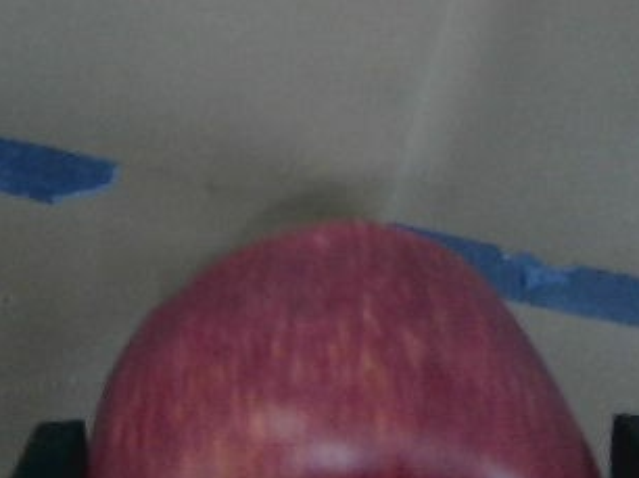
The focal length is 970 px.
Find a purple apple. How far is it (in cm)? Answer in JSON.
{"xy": [335, 420], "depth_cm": 12.9}
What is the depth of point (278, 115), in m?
0.174
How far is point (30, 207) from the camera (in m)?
0.171
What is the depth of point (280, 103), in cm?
17.3
